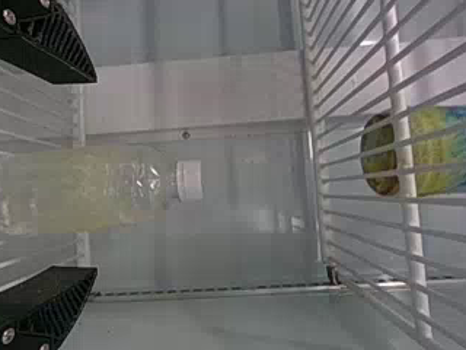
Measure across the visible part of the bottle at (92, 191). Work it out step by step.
Physical size ≈ 6.1 cm
Endpoints: (90, 148), (94, 231)
Size in the image = √((94 − 90)² + (231 − 148)²) = 83 px
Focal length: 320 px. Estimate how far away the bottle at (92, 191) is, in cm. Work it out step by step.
Depth = focal length × physical size ÷ size in the image = 320 × 6.1 ÷ 83 = 23.5 cm
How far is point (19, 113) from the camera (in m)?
0.379
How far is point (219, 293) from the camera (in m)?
0.331
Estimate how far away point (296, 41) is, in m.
0.400
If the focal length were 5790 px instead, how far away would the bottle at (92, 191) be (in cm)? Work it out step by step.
Depth = focal length × physical size ÷ size in the image = 5790 × 6.1 ÷ 83 = 425.5 cm
